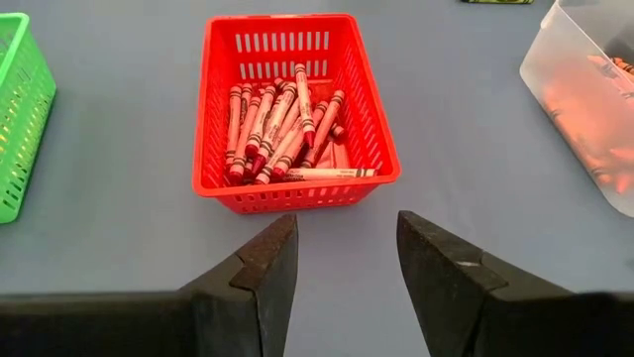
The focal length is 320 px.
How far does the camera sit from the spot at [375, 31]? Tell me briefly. About 335 millimeters from the camera.
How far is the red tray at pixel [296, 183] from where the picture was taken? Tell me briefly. 175 millimeters.
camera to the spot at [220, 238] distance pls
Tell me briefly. The camera is 212 millimeters from the spot at [220, 238].
